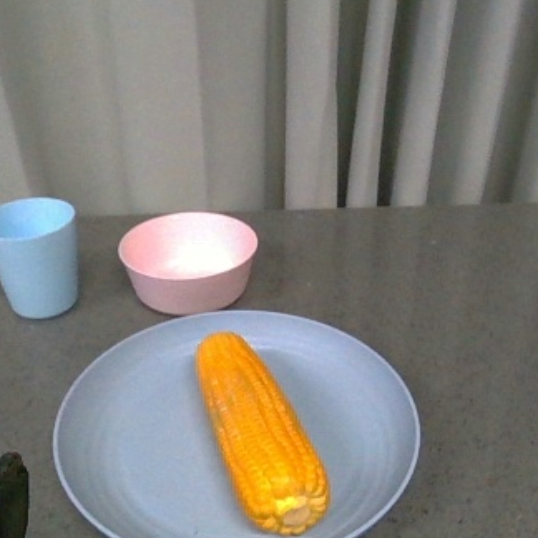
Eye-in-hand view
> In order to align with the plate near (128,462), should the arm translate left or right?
left
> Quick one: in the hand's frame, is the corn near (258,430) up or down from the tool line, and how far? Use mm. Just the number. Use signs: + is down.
168
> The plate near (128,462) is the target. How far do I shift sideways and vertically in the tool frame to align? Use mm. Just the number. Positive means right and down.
(-80, 212)
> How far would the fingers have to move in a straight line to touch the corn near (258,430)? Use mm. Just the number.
271
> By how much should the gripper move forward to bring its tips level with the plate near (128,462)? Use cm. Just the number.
23.4
